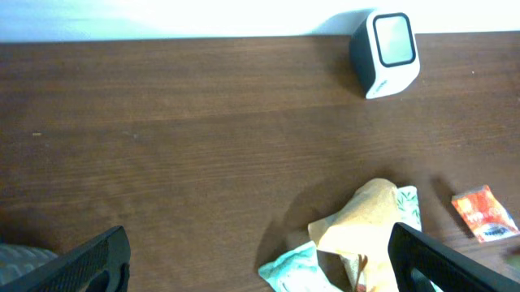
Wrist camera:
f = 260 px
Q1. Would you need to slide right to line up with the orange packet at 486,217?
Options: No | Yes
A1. Yes

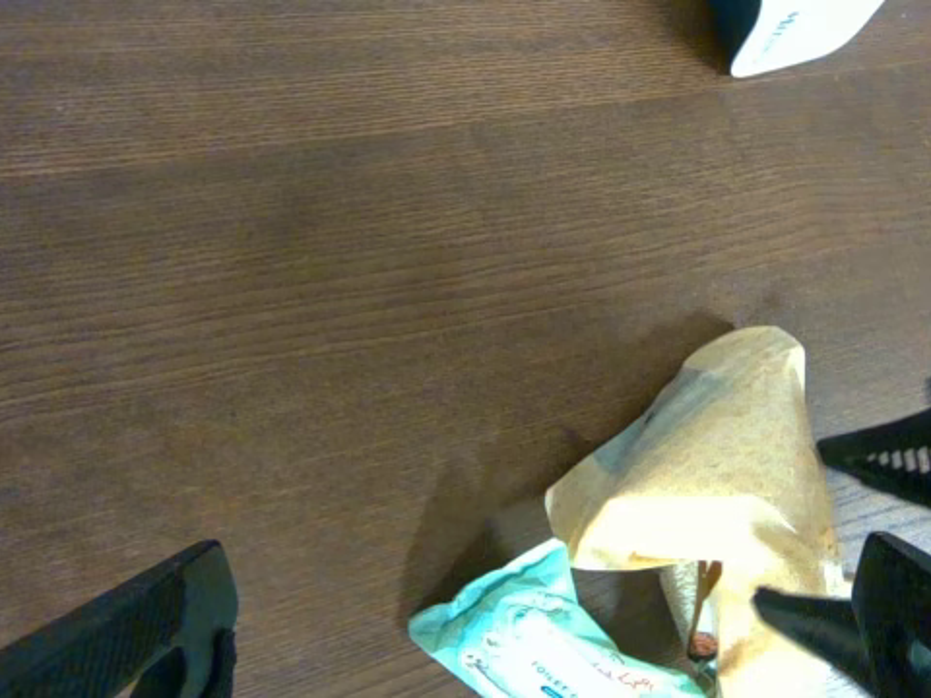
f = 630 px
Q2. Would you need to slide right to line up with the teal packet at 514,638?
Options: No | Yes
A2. No

